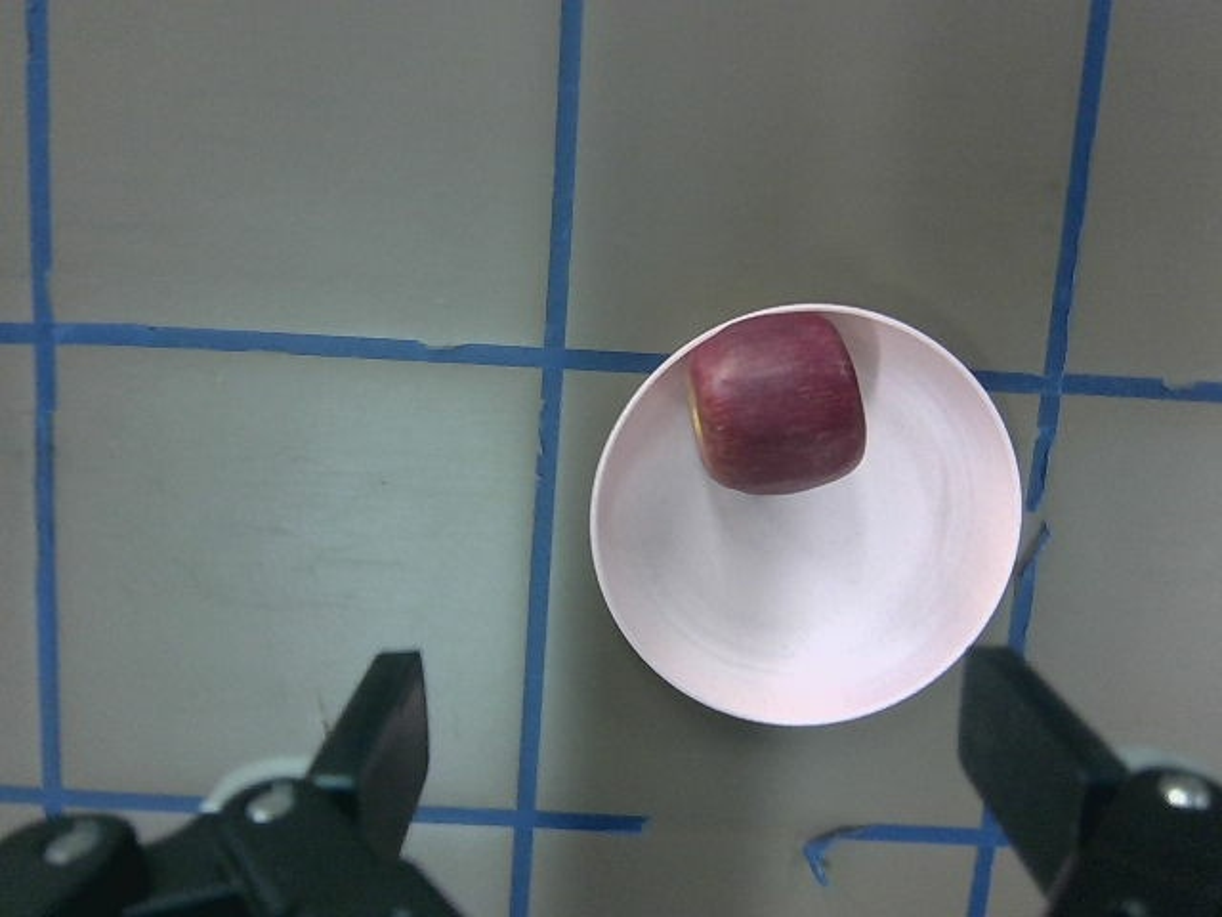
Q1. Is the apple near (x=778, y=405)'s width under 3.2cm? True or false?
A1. False

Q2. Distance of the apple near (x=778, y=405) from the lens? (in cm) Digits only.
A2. 35

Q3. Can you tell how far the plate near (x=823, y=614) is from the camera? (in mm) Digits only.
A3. 438

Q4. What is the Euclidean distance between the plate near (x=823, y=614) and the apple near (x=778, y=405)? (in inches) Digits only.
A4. 5

